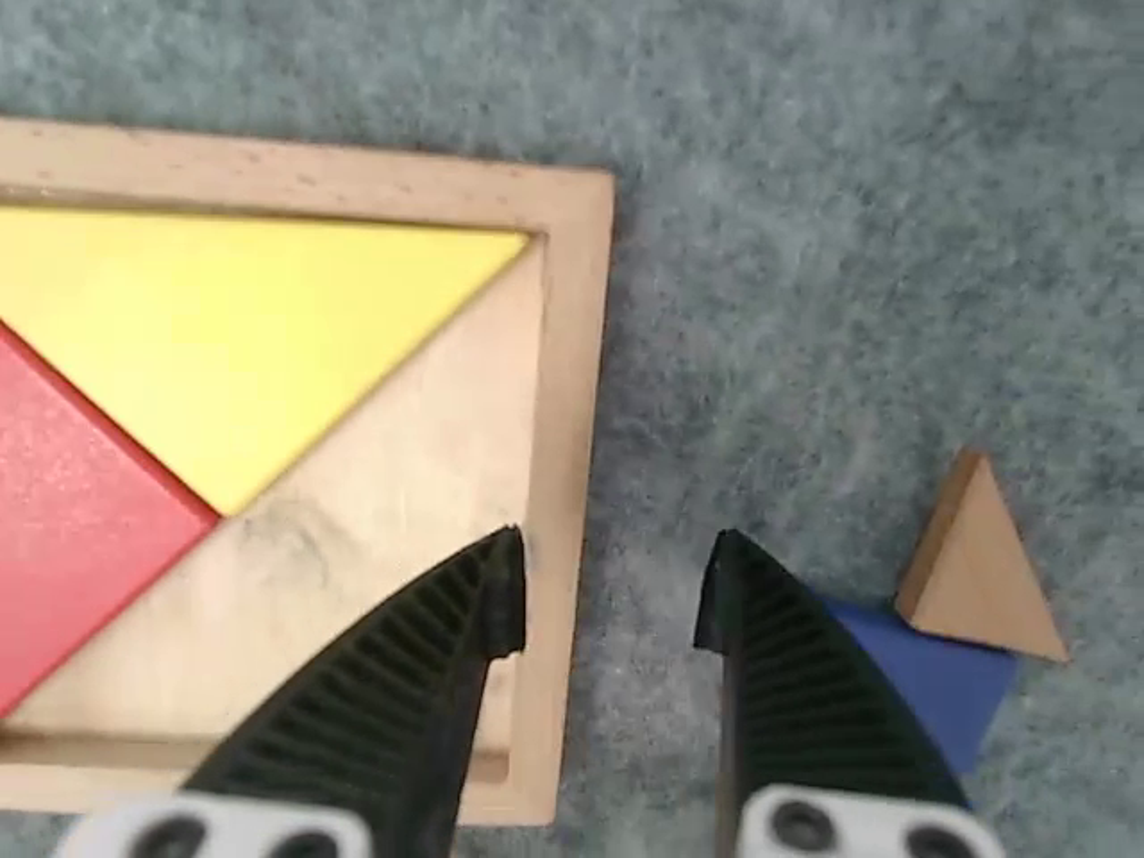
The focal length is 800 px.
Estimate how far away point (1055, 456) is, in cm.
15.7
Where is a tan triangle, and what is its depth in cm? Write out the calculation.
Pixel: (971, 588)
Endpoints: (895, 605), (1023, 552)
Span in the image = √((1023 − 895)² + (605 − 552)²) = 139 px
True span ≈ 2.5 cm
Distance from the camera = focal length × true span / span in the image = 800 × 2.5 / 139 = 14.4 cm
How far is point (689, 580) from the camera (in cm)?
15.7
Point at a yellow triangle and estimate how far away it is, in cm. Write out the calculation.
Pixel: (224, 338)
Endpoints: (250, 497), (263, 218)
Span in the image = √((263 − 250)² + (497 − 218)²) = 279 px
True span ≈ 4.6 cm
Distance from the camera = focal length × true span / span in the image = 800 × 4.6 / 279 = 13.2 cm
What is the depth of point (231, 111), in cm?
13.1
